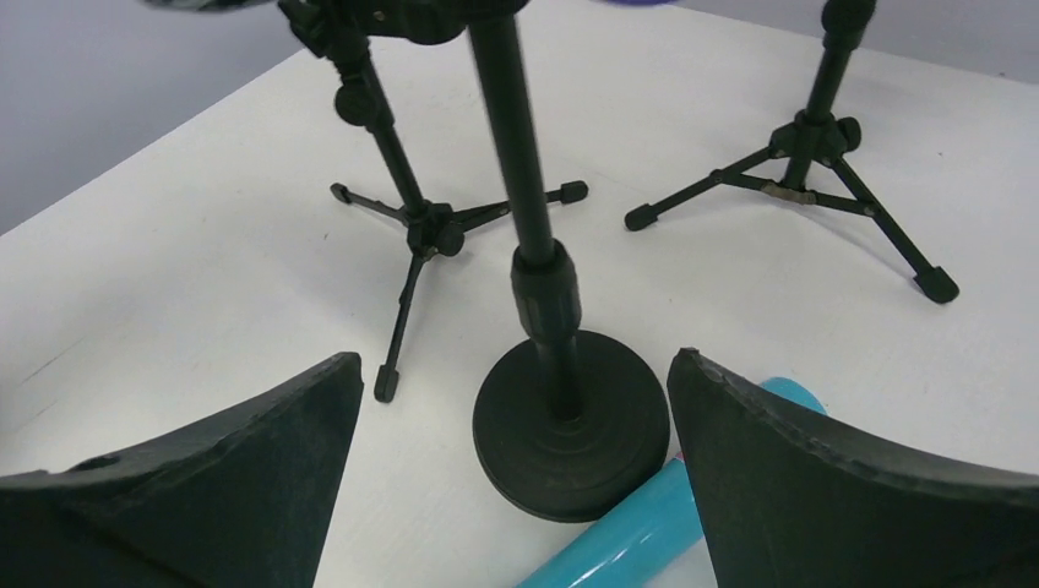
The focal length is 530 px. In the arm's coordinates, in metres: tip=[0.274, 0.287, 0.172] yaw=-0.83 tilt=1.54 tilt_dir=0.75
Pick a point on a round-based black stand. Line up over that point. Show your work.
Round-based black stand: pixel (564, 466)
Going straight down, the gripper lands at: (570, 511)
Error right in the picture ≈ -0.002 m
Error up in the picture ≈ 0.022 m
Picture right, in the arm's axes = (cos(yaw), sin(yaw)) = (cos(-0.83), sin(-0.83)) = (0.675, -0.738)
Picture up, in the arm's axes = (-sin(yaw), cos(yaw)) = (0.738, 0.675)
Move = error right × picture right + error up × picture up = -0.002 × (0.675, -0.738) + 0.022 × (0.738, 0.675) = (0.015, 0.016) m
Target = tip + move = (0.274, 0.287) + (0.015, 0.016) = (0.289, 0.303) m
Length of the move = √(0.015² + 0.016²) = 0.022 m
Already lined up (within 0.02 m)? 0.022 ≥ 0.02, so no
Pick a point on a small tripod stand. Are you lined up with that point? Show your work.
Small tripod stand: pixel (438, 226)
Going straight down, the gripper lands at: (570, 511)
Error right in the picture ≈ -0.078 m
Error up in the picture ≈ 0.187 m
Picture right, in the arm's axes = (cos(yaw), sin(yaw)) = (cos(-0.83), sin(-0.83)) = (0.675, -0.738)
Picture up, in the arm's axes = (-sin(yaw), cos(yaw)) = (0.738, 0.675)
Move = error right × picture right + error up × picture up = -0.078 × (0.675, -0.738) + 0.187 × (0.738, 0.675) = (0.085, 0.184) m
Target = tip + move = (0.274, 0.287) + (0.085, 0.184) = (0.359, 0.471) m
Length of the move = √(0.085² + 0.184²) = 0.203 m
Lined up (within 0.02 m)? 0.203 ≥ 0.02, so no
